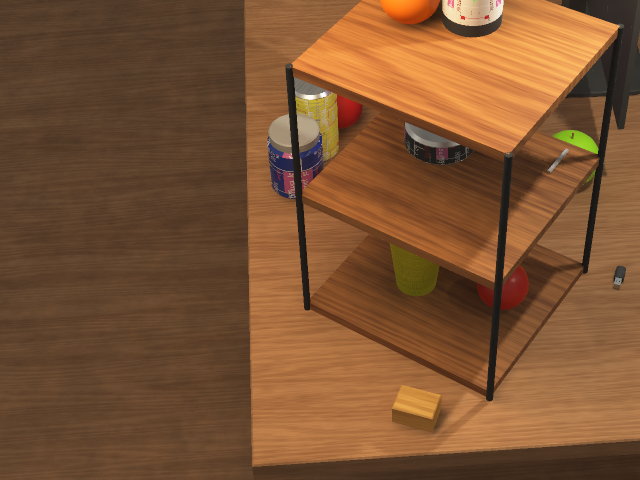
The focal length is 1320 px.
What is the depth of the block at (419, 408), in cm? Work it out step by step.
Real size: about 5.1 cm
Edges: (394, 402), (438, 414)
Apparent size = sqrt((438 - 394)^2 + (414 - 402)^2) = 46 px
Distance from the camera = focal length * real size / apparent size = 1320 * 5.1 / 46 = 146.3 cm
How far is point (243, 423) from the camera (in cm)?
231.1
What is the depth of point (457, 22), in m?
1.39
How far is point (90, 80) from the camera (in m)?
3.01
